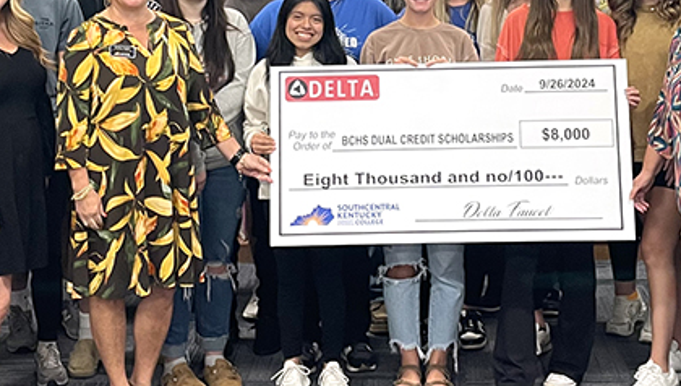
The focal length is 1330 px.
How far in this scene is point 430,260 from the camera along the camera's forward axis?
462 cm

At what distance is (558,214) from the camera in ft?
14.5

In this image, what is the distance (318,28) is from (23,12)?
0.98 metres

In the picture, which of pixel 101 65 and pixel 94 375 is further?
pixel 94 375

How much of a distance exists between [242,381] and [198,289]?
381 mm

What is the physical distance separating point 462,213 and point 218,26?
1061 millimetres

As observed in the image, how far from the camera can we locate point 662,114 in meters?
4.16

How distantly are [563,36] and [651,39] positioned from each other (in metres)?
0.30

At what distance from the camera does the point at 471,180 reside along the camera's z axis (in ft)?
14.6

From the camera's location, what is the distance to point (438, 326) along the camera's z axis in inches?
186

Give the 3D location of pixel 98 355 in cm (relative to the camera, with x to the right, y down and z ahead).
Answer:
(-91, 61, 513)

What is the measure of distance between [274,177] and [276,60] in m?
0.41

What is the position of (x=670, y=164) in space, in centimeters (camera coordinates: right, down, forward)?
(108, -9, 433)

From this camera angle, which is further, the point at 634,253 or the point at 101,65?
the point at 634,253

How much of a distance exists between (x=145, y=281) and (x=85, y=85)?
25.2 inches

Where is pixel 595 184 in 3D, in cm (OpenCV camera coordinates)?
(85, -3, 440)

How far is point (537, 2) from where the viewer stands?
4.47m

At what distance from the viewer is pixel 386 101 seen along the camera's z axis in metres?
4.50

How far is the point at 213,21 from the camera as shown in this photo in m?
4.60

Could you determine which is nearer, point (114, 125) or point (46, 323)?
point (114, 125)

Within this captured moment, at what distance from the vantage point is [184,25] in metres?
4.29
